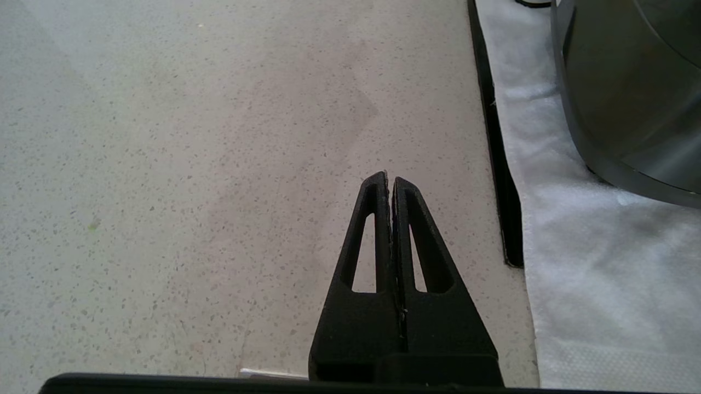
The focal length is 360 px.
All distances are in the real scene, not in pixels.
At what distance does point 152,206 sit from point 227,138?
0.102m

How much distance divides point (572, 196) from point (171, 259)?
37.6cm

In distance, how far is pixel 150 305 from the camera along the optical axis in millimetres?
302

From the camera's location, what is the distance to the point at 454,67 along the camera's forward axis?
44.2cm

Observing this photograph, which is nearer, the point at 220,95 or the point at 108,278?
the point at 108,278

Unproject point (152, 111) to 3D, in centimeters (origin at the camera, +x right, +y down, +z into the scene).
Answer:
(-23.0, -10.5, 40.7)

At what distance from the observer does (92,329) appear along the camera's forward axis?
295 mm

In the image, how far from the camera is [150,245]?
328 mm

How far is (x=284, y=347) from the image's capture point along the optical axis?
286 mm

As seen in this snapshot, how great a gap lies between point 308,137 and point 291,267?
0.480 ft

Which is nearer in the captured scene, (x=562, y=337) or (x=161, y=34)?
(x=562, y=337)

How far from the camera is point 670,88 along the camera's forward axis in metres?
0.248

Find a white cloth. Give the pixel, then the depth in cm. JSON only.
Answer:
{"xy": [591, 273], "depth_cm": 30.4}

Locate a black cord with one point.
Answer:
(535, 4)

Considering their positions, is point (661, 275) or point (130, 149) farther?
point (130, 149)

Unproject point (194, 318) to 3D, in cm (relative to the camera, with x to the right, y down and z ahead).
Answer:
(-13.2, 9.7, 29.7)

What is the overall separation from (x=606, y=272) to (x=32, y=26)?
0.751 m

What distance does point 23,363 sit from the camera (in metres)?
0.284

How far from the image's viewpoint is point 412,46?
0.462 m
